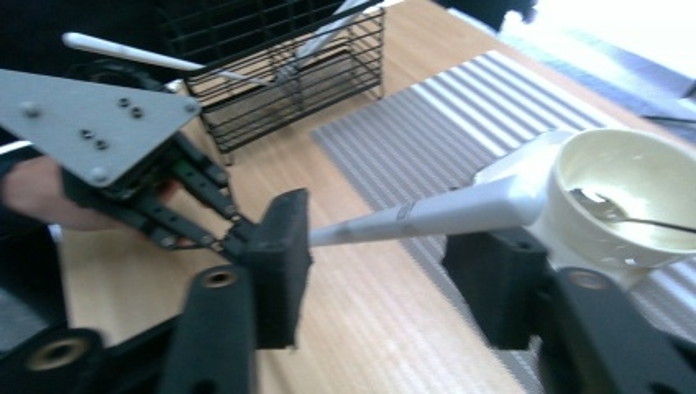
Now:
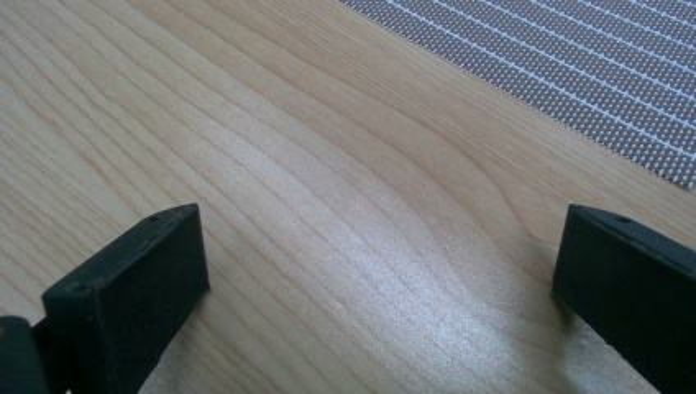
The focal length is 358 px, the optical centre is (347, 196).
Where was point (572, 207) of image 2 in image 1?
on the gripper
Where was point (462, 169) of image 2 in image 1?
out of view
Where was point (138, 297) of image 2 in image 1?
on the gripper
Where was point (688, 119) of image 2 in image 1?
out of view
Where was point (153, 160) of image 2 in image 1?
out of view
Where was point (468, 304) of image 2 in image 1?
out of view
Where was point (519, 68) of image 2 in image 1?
out of view
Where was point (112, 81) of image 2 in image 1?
out of view
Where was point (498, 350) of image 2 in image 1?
out of view
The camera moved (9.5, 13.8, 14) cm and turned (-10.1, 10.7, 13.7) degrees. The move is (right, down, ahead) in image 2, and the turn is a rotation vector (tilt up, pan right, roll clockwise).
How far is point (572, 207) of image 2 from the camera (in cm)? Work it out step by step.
Match in image 1: it moves with the camera, so can't triangulate
Depth by eye ≈ 7.8 cm
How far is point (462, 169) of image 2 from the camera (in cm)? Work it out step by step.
Match in image 1: out of view, so can't triangulate
Depth by eye ≈ 11.1 cm
